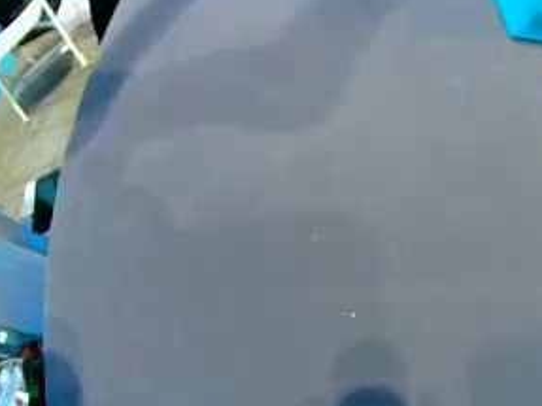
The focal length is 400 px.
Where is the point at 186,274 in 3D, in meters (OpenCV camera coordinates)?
(-0.093, 0.072, 0.419)

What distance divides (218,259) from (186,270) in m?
0.04

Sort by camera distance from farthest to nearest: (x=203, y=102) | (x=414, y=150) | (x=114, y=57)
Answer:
(x=114, y=57), (x=203, y=102), (x=414, y=150)

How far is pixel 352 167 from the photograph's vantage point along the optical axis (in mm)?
421

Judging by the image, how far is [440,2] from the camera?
1.656ft

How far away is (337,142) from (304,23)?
0.709 ft

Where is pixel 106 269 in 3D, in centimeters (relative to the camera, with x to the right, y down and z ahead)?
(-20.1, 6.7, 45.0)

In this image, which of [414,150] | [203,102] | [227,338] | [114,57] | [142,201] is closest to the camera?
[227,338]

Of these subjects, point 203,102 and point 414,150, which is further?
point 203,102

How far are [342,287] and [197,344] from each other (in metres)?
0.16

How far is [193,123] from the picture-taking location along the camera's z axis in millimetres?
499

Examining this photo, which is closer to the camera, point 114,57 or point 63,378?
point 63,378

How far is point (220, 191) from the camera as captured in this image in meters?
0.45

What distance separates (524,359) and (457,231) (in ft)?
0.48

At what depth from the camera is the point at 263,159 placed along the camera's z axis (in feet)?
1.48

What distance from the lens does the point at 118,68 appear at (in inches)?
23.40

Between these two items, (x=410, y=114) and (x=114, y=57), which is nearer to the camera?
(x=410, y=114)

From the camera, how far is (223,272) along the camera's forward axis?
0.41 meters

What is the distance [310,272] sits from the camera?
0.39 metres

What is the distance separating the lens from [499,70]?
43.5 centimetres

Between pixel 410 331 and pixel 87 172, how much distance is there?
46.1cm

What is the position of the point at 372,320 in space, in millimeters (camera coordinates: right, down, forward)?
(95, 109, 352)

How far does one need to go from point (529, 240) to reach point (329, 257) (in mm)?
209
